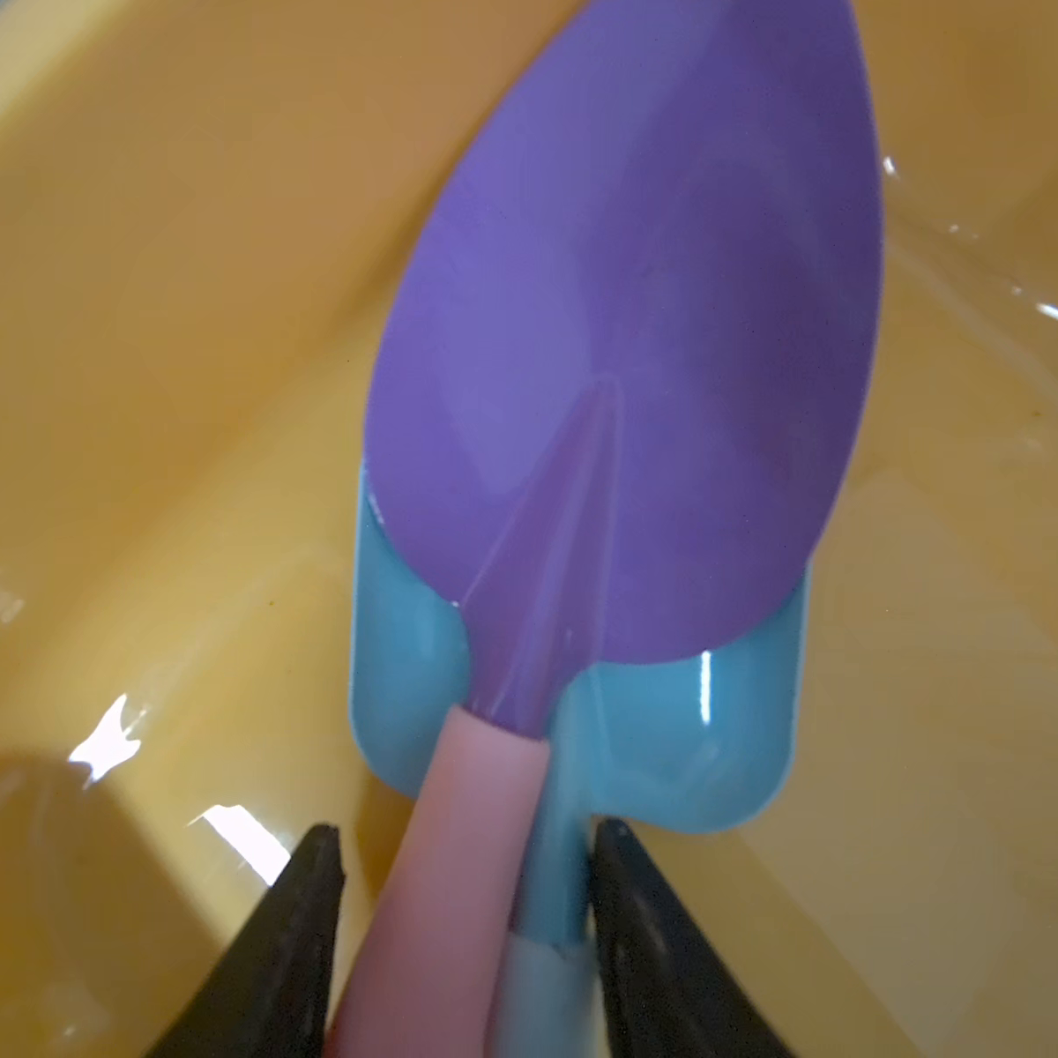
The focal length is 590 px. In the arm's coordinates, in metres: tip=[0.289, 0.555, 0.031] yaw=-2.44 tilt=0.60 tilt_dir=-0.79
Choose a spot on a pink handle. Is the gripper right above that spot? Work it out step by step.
Pink handle: pixel (420, 986)
Spot straight below the gripper: (486, 862)
Gap right in the image ≈ -0.006 m
Gap up in the image ≈ -0.004 m
Image right, in the arm's axes = (cos(yaw), sin(yaw)) = (cos(-2.44), sin(-2.44)) = (-0.764, -0.645)
Image up, in the arm's axes = (-sin(yaw), cos(yaw)) = (0.645, -0.764)
Move = gap right * image right + gap up * image up = -0.006 * (-0.764, -0.645) + (-0.004) * (0.645, -0.764) = (0.002, 0.007) m
Target = tip + move = (0.289, 0.555) + (0.002, 0.007) = (0.291, 0.562) m
Distance to move = sqrt(0.002^2 + 0.007^2) = 0.007 m
Lined up (within 0.02 m)? 0.007 < 0.02, so yes
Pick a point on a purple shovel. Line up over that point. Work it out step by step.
Purple shovel: pixel (621, 380)
Spot straight below the gripper: (486, 862)
Gap right in the image ≈ 0.020 m
Gap up in the image ≈ 0.071 m
Image right, in the arm's axes = (cos(yaw), sin(yaw)) = (cos(-2.44), sin(-2.44)) = (-0.764, -0.645)
Image up, in the arm's axes = (-sin(yaw), cos(yaw)) = (0.645, -0.764)
Move = gap right * image right + gap up * image up = 0.020 * (-0.764, -0.645) + 0.071 * (0.645, -0.764) = (0.031, -0.067) m
Target = tip + move = (0.289, 0.555) + (0.031, -0.067) = (0.320, 0.488) m
Distance to move = sqrt(0.031^2 + (-0.067)^2) = 0.074 m
Lined up before moving (within 0.02 m)? 0.074 >= 0.02, so no
